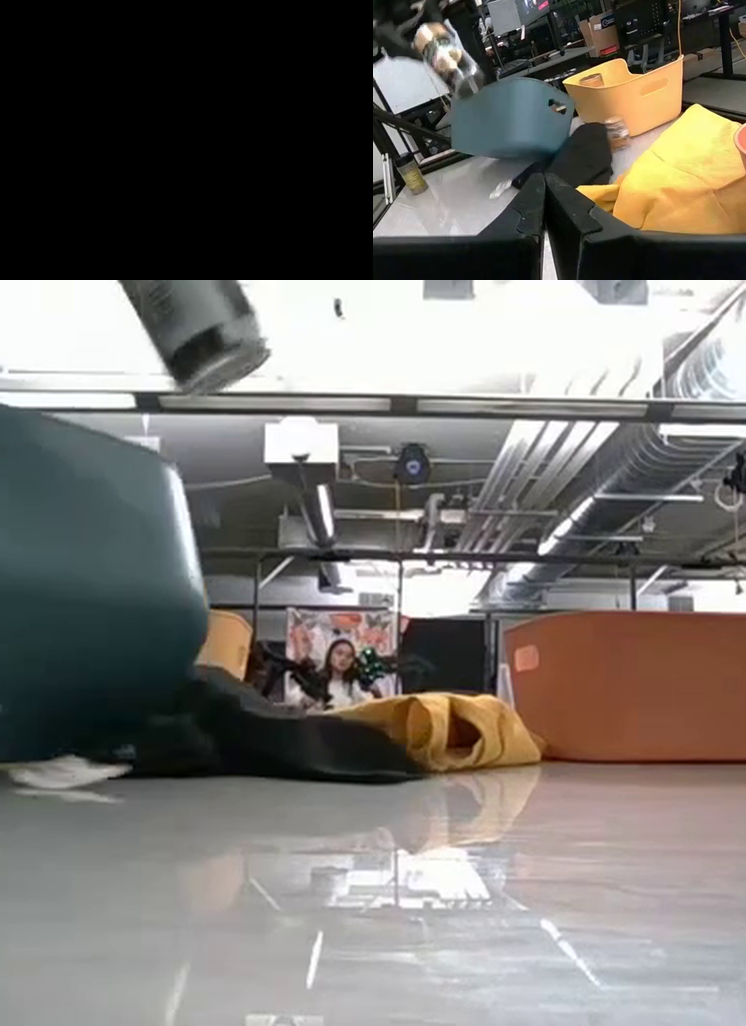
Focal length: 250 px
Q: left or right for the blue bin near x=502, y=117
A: left
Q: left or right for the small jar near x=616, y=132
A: right
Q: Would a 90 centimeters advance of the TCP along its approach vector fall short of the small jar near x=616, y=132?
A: no
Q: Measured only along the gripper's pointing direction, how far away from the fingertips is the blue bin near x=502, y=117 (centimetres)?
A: 30.3 centimeters
